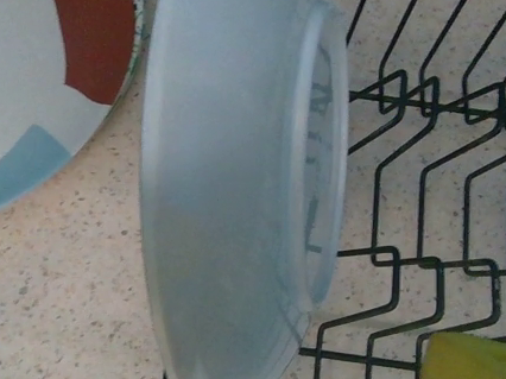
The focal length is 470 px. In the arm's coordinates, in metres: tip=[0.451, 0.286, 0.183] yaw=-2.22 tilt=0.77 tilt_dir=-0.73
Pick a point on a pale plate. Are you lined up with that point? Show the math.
Pale plate: pixel (234, 170)
Going straight down, the gripper lands at: (201, 355)
Gap right in the image ≈ 0.006 m
Gap up in the image ≈ 0.041 m
Image right, in the arm's axes = (cos(yaw), sin(yaw)) = (cos(-2.22), sin(-2.22)) = (-0.605, -0.797)
Image up, in the arm's axes = (-sin(yaw), cos(yaw)) = (0.797, -0.605)
Move = gap right × image right + gap up × image up = 0.006 × (-0.605, -0.797) + 0.041 × (0.797, -0.605) = (0.029, -0.030) m
New position = tip + move = (0.451, 0.286) + (0.029, -0.030) = (0.480, 0.256) m
Length of the move = √(0.029² + (-0.030)²) = 0.042 m
Lined up (within 0.02 m)? 0.042 ≥ 0.02, so no
